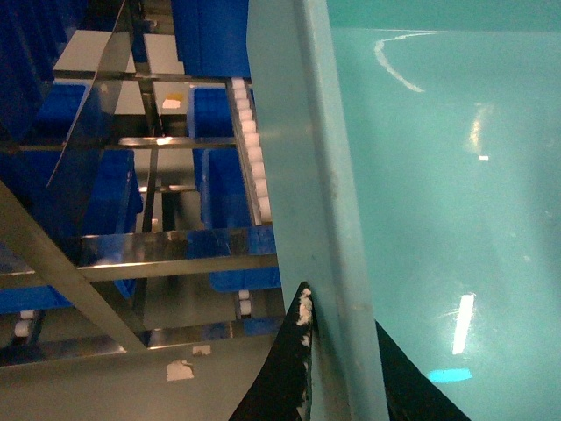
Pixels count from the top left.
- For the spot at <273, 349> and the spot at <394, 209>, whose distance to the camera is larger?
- the spot at <394, 209>
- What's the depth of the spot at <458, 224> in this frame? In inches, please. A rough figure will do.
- 7 inches
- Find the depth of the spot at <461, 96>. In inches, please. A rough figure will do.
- 7 inches
